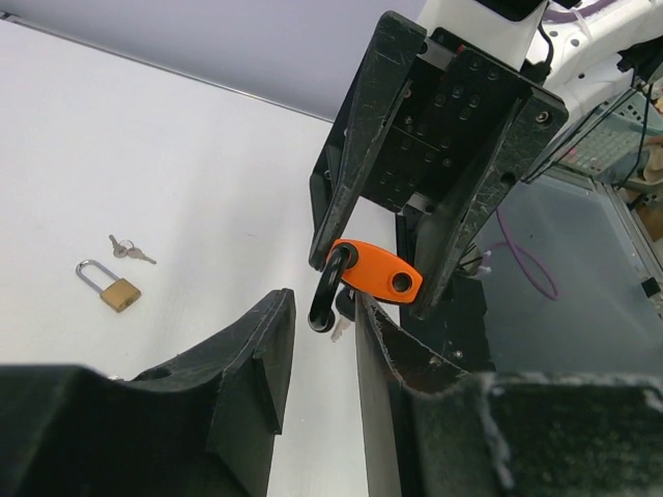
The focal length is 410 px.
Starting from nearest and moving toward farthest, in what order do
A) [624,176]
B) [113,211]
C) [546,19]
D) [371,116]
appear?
[371,116], [546,19], [113,211], [624,176]

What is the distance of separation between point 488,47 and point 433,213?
0.092 m

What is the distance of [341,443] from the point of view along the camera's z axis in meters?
0.421

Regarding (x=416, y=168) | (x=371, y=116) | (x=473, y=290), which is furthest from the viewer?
(x=473, y=290)

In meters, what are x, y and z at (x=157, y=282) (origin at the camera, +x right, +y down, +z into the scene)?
(-0.201, 0.034, 0.457)

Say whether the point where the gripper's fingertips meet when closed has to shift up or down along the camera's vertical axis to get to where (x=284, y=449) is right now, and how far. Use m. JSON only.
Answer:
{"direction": "down", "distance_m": 0.180}

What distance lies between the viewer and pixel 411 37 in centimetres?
18.3

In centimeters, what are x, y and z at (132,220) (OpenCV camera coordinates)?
(-24.9, -3.9, 49.1)

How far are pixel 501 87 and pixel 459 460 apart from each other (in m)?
0.207

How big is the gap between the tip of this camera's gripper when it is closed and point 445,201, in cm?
11.9

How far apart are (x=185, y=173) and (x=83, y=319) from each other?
24.1cm

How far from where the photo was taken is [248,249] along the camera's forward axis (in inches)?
20.58

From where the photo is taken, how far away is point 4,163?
0.480 metres

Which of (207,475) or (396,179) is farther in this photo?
(396,179)

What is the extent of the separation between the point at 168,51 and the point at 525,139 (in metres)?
0.710

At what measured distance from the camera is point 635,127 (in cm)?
87.5

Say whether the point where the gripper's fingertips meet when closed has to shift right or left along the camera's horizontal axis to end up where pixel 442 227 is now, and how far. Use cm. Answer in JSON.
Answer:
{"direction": "right", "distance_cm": 6.1}

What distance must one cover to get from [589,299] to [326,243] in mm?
673

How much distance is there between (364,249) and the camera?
0.573ft

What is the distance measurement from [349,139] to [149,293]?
34.5cm

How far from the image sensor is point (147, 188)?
20.70 inches

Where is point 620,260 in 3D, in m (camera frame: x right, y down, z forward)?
(0.560, 0.016, 0.790)

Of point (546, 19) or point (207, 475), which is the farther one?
point (546, 19)

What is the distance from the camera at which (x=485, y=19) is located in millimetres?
192

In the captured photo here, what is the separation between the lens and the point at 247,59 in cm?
71.2

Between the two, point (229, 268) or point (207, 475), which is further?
point (229, 268)

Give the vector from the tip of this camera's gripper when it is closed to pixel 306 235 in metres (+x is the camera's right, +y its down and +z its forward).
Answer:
(-0.037, -0.040, 0.418)
